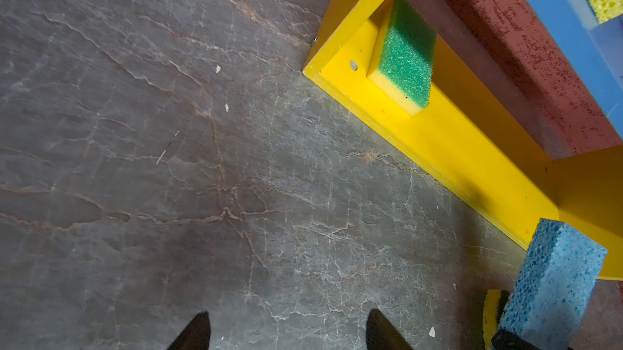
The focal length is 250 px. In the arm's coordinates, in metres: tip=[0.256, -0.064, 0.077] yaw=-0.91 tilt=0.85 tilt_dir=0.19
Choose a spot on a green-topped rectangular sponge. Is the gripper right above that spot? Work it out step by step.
Green-topped rectangular sponge: pixel (400, 70)
Going straight down, the gripper lands at: (233, 299)
Gap right in the image ≈ 0.145 m
Gap up in the image ≈ 0.189 m
Image right, in the arm's axes = (cos(yaw), sin(yaw)) = (cos(-0.91), sin(-0.91)) = (0.614, -0.790)
Image up, in the arm's axes = (-sin(yaw), cos(yaw)) = (0.790, 0.614)
Move = gap right × image right + gap up × image up = 0.145 × (0.614, -0.790) + 0.189 × (0.790, 0.614) = (0.238, 0.001) m
New position = tip + move = (0.256, -0.064) + (0.238, 0.001) = (0.494, -0.063) m
Length of the move = √(0.238² + 0.001²) = 0.238 m
Lined up (within 0.02 m)? 0.238 ≥ 0.02, so no
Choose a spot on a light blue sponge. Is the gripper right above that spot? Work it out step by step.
Light blue sponge: pixel (563, 261)
Going straight down, the gripper lands at: (233, 299)
Gap right in the image ≈ 0.247 m
Gap up in the image ≈ 0.020 m
Image right, in the arm's axes = (cos(yaw), sin(yaw)) = (cos(-0.91), sin(-0.91)) = (0.614, -0.790)
Image up, in the arm's axes = (-sin(yaw), cos(yaw)) = (0.790, 0.614)
Move = gap right × image right + gap up × image up = 0.247 × (0.614, -0.790) + 0.020 × (0.790, 0.614) = (0.167, -0.183) m
New position = tip + move = (0.256, -0.064) + (0.167, -0.183) = (0.423, -0.247) m
Length of the move = √(0.167² + (-0.183)²) = 0.248 m
Lined up (within 0.02 m)? 0.248 ≥ 0.02, so no
